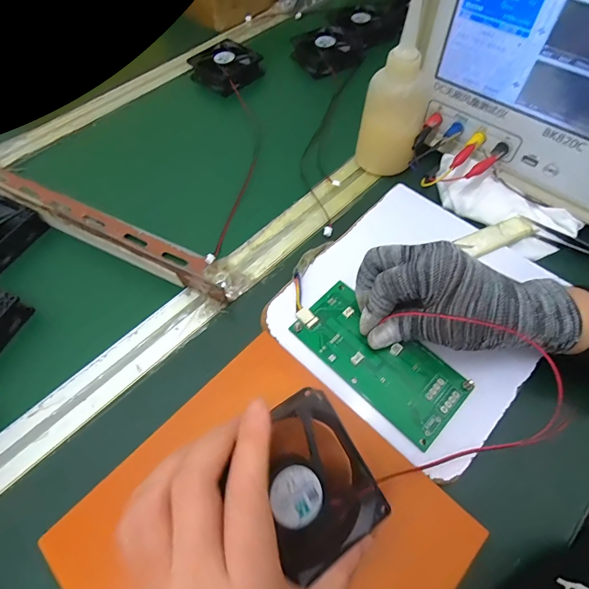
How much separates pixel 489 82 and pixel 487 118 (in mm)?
32

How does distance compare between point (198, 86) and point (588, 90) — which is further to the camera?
point (198, 86)

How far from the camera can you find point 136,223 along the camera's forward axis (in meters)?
0.55

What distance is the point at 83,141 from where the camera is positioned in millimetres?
495

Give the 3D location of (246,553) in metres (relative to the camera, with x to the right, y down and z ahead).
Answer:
(-0.020, 0.108, 0.152)

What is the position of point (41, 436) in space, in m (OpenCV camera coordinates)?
(-0.198, 0.111, 0.286)

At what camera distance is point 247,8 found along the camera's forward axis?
0.59m

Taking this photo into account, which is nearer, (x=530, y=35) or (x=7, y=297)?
(x=530, y=35)

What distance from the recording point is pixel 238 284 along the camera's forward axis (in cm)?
34.6

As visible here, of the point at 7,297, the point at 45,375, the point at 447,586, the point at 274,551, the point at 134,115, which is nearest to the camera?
the point at 274,551

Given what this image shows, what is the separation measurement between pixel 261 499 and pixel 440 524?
134mm

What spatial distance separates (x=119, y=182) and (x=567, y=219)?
553 millimetres

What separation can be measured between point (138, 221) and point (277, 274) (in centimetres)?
30.5

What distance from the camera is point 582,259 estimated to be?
0.34 metres

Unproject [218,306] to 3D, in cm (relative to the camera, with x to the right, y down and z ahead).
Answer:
(-7.0, 1.1, 33.6)

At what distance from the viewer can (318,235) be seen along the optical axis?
1.217ft

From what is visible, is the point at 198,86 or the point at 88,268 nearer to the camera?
the point at 88,268

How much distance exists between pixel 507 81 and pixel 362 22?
0.32m

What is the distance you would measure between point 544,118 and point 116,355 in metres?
0.43

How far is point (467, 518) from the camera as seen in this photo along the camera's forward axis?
22.9cm

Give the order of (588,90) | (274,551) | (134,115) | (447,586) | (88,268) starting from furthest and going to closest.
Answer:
(134,115), (88,268), (588,90), (447,586), (274,551)

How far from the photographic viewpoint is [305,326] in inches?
11.85

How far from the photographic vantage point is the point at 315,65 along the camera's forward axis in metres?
0.51
